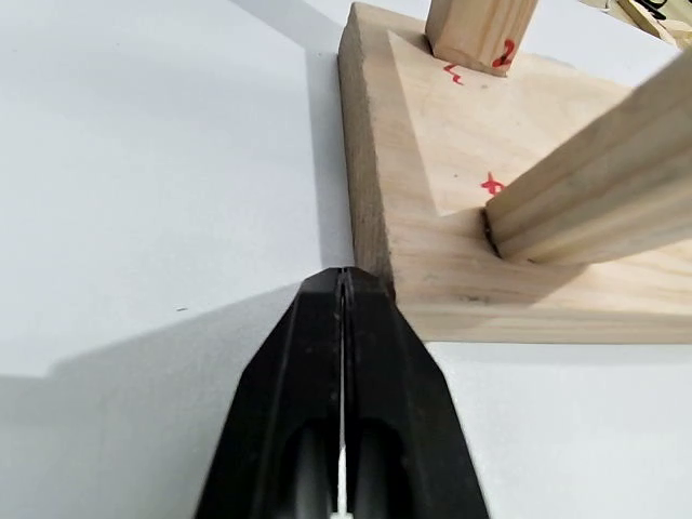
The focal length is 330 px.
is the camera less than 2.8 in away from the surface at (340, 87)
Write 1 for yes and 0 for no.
0
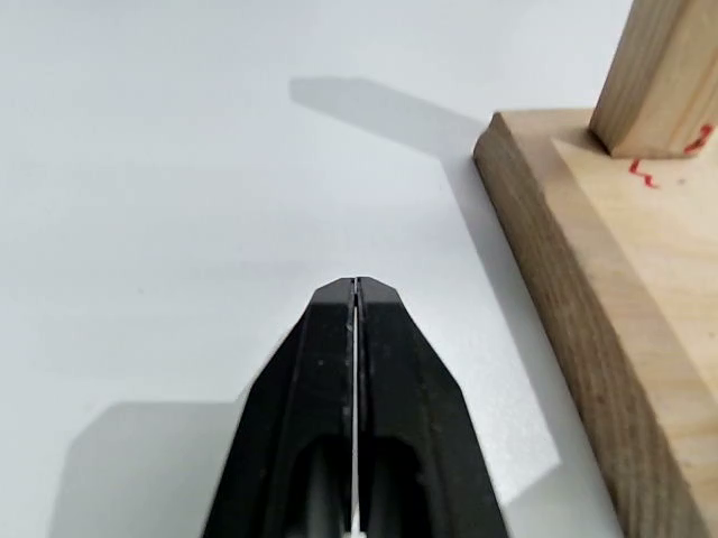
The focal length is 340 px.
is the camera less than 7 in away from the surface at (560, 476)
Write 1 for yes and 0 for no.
1
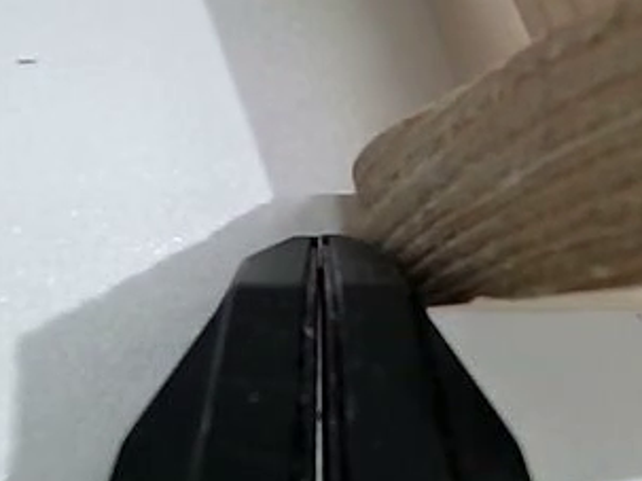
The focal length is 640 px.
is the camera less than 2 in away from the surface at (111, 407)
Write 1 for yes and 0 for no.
0
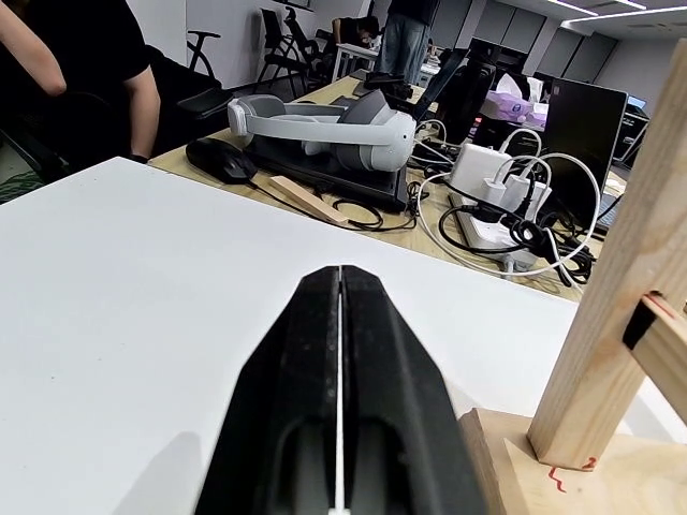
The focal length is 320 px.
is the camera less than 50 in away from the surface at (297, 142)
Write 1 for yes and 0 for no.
1
